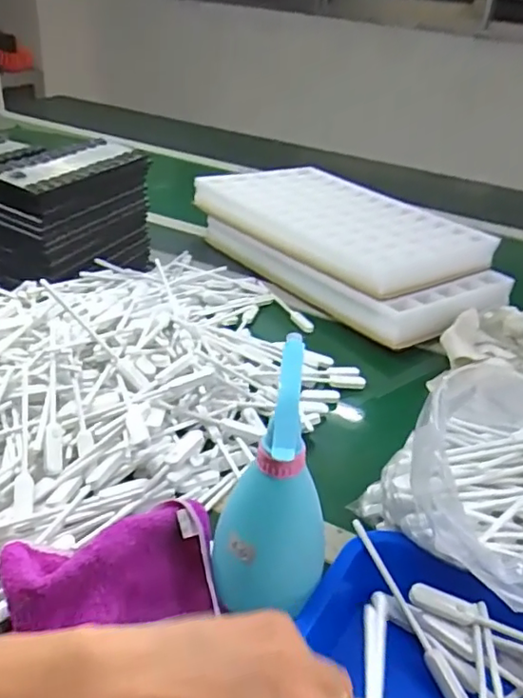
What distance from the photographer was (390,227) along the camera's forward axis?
0.90 m

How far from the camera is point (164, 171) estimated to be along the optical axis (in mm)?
1334

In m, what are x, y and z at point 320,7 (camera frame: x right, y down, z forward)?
(0.220, -1.265, 2.249)

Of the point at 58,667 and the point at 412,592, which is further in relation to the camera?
the point at 412,592

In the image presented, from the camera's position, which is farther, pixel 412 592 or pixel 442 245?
pixel 442 245

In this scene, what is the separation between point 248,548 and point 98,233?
48.5 cm

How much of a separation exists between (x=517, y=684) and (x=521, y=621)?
0.04 meters

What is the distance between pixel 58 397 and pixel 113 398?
0.171ft

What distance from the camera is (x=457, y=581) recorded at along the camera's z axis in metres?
0.42

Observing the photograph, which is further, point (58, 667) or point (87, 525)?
point (87, 525)

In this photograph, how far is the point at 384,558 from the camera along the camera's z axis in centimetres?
44.0

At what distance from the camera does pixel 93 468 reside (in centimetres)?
49.4

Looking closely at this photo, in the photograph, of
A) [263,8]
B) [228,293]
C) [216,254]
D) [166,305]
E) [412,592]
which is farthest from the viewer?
[263,8]

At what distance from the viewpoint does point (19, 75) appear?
2206mm

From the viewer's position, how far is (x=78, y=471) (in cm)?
49.3

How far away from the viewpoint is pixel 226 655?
247mm

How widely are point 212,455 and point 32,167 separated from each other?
0.39m

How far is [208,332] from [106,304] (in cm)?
12.1

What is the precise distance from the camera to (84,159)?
72.4cm

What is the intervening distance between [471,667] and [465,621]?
0.03 meters

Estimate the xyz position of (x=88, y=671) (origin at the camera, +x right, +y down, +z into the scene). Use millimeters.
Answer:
(-71, 133, 236)

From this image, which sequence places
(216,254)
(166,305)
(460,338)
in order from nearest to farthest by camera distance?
(166,305) < (460,338) < (216,254)

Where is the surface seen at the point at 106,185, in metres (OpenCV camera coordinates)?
(-0.189, -0.198, 0.720)
